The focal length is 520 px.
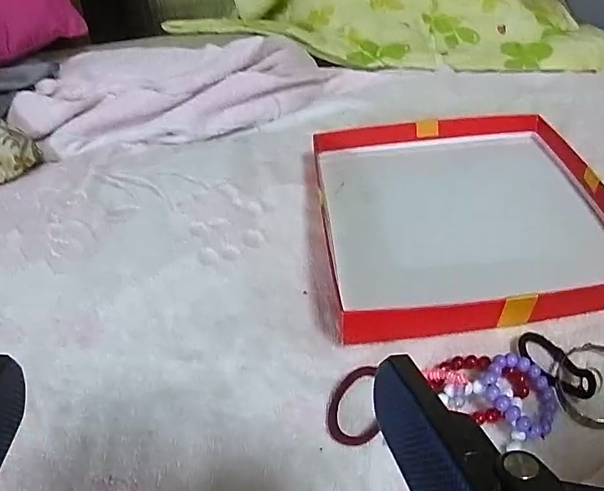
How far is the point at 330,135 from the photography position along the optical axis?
531 mm

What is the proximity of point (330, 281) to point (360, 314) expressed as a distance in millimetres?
78

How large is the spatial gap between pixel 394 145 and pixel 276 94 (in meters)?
0.217

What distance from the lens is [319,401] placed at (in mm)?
312

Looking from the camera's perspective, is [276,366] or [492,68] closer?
[276,366]

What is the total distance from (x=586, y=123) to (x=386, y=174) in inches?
12.40

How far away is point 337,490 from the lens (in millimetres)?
263

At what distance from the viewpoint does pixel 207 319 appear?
0.373 metres

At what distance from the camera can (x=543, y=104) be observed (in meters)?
0.631

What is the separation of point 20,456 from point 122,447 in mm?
72

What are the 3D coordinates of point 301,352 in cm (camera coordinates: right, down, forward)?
(0.1, 7.2, 34.5)

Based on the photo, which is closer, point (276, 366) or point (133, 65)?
point (276, 366)

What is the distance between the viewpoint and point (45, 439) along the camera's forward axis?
291 mm

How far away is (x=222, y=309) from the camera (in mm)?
382

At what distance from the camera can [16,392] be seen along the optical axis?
9.8 cm

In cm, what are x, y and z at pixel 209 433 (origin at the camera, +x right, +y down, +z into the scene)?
(-5.3, 11.5, 29.5)

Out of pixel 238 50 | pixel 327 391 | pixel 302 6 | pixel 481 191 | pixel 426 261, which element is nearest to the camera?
pixel 327 391

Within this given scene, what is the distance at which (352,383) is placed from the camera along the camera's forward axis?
0.321 m

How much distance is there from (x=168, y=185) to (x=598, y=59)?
73.7 centimetres

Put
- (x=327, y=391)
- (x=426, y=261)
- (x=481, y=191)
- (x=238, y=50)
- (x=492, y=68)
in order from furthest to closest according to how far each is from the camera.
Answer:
(x=492, y=68)
(x=238, y=50)
(x=481, y=191)
(x=426, y=261)
(x=327, y=391)

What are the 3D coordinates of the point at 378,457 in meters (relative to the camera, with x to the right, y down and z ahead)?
(0.048, 0.121, 0.278)

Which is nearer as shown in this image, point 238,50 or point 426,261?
point 426,261

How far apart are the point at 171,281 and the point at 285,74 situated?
399 millimetres
